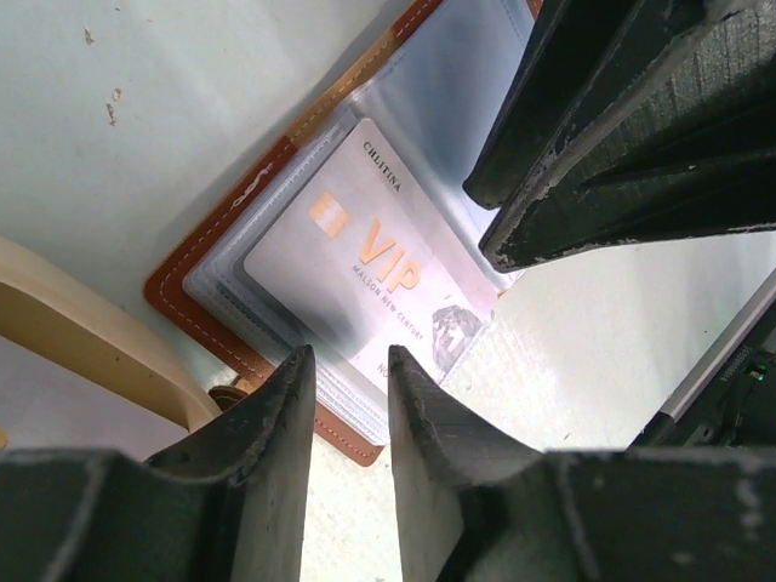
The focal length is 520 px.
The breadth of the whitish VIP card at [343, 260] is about 2.1 in.
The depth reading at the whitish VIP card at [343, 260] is 5.8 in.
